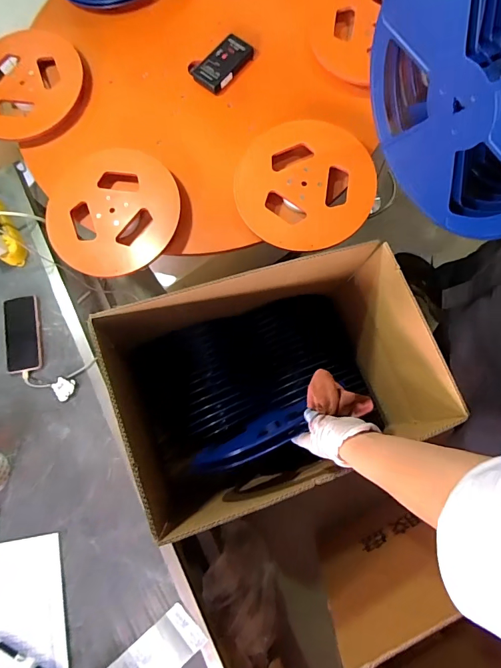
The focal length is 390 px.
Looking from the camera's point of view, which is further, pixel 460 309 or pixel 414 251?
pixel 414 251

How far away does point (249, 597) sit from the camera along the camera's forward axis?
101.5 centimetres

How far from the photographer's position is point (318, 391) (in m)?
0.586

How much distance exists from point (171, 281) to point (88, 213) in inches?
8.46

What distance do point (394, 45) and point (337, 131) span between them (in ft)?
0.878

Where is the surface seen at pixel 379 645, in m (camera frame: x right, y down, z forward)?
(0.199, 0.479, 0.606)

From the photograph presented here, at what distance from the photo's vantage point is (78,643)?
0.707 meters

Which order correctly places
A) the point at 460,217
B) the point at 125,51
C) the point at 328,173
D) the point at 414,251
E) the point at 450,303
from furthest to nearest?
the point at 414,251 > the point at 125,51 > the point at 328,173 > the point at 450,303 > the point at 460,217

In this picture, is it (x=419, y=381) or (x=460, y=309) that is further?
(x=419, y=381)

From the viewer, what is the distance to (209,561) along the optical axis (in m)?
1.014

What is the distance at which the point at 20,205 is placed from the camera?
903 mm

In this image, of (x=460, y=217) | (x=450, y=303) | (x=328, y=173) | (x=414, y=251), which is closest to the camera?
(x=460, y=217)

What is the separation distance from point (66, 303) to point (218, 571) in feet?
2.478

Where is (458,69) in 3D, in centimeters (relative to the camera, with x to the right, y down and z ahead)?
(23.0, -29.2, 42.5)

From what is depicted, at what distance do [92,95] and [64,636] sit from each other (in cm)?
105.5

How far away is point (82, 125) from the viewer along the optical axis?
2.711 feet

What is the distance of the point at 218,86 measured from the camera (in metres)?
0.822

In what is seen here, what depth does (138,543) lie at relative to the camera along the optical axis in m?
0.751

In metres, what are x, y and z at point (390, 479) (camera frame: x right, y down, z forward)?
(0.152, 0.157, 0.424)

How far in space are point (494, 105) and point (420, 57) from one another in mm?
117

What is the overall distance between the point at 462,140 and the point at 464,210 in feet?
0.324

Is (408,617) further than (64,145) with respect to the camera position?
No

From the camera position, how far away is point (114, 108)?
2.732ft
